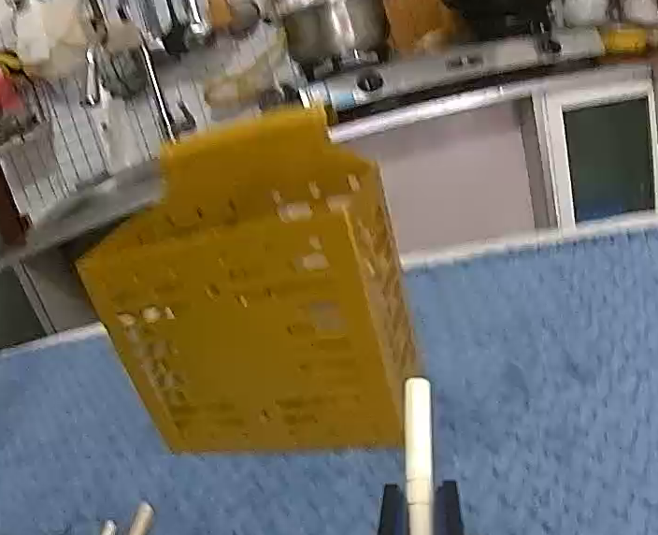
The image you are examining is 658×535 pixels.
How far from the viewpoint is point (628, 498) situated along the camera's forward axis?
20.6cm

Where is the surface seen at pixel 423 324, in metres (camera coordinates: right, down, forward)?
(0.064, 0.038, 0.383)

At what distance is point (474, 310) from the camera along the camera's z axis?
37.9cm

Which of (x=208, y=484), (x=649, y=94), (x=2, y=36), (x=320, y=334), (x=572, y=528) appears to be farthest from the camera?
(x=2, y=36)

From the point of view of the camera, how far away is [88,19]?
1.396 metres

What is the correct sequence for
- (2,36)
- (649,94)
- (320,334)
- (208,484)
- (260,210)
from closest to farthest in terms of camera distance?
(320,334), (208,484), (260,210), (649,94), (2,36)

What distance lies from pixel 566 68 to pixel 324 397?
1.140 meters

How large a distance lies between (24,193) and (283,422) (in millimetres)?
1654

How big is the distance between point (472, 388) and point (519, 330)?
0.201 feet

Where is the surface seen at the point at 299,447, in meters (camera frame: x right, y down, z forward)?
(-0.017, 0.096, 0.300)

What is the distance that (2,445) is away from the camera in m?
0.398

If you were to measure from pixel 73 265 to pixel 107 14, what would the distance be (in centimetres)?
73.7

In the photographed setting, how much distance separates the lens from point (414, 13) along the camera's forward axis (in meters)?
1.553

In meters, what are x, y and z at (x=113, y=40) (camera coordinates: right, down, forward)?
(-0.545, -0.570, 1.287)

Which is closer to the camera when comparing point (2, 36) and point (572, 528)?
point (572, 528)

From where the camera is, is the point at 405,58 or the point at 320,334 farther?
the point at 405,58

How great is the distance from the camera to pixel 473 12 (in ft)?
4.222

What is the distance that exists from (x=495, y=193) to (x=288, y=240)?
3.641 feet

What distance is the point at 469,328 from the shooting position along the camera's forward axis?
36.2cm

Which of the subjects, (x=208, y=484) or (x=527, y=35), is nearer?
(x=208, y=484)

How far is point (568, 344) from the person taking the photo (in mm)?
316

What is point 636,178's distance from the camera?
48.77 inches

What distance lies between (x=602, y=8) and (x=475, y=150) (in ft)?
2.507
